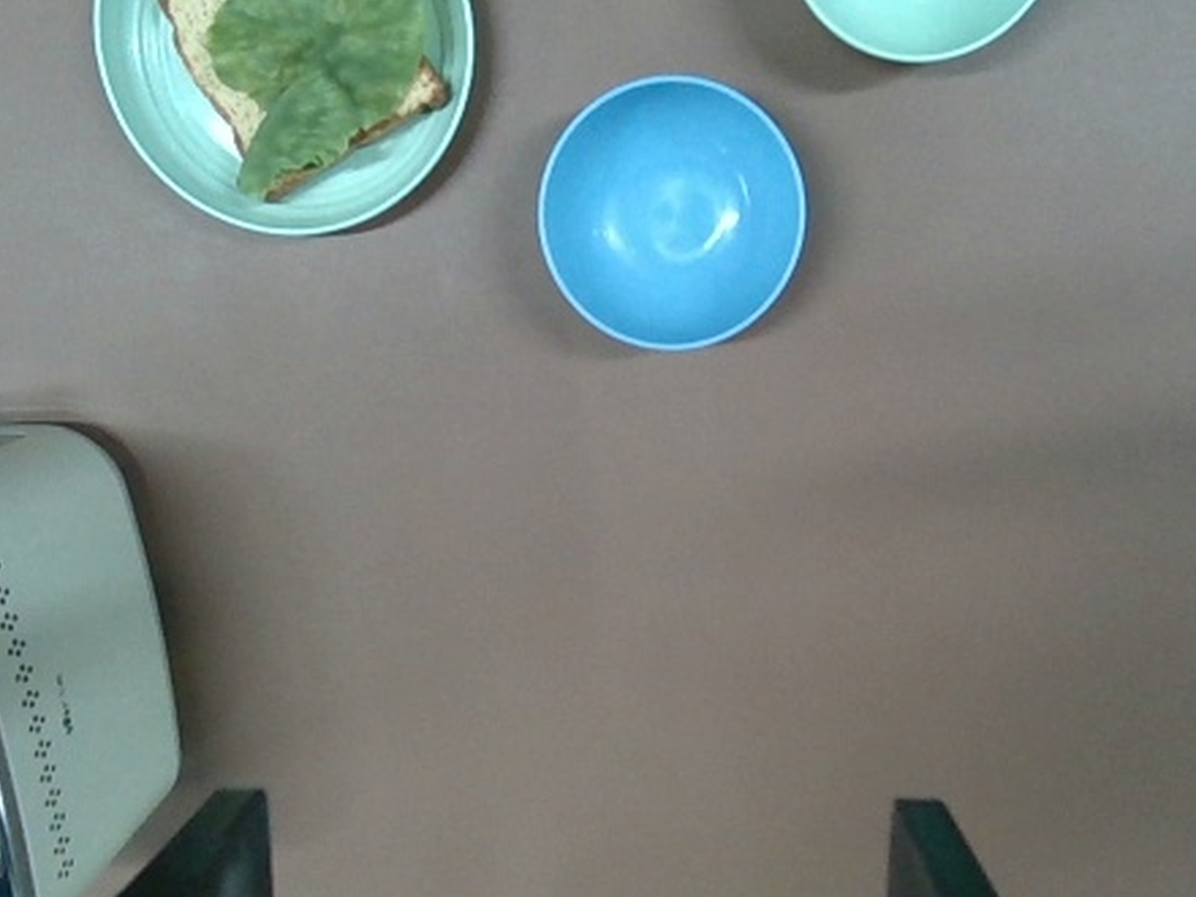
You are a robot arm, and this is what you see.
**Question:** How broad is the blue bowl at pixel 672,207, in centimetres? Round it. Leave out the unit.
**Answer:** 14

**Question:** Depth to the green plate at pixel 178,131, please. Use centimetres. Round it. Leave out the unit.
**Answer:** 56

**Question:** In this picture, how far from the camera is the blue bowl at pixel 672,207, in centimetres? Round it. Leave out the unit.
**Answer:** 57

